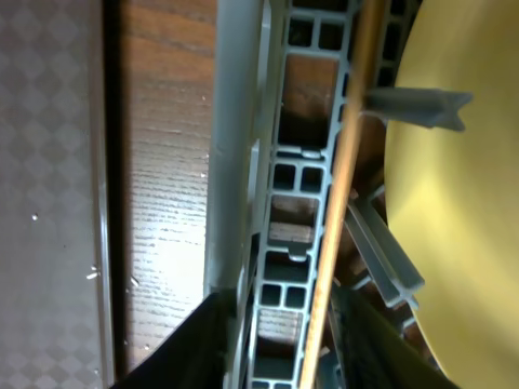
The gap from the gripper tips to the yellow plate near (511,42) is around 15.2cm.
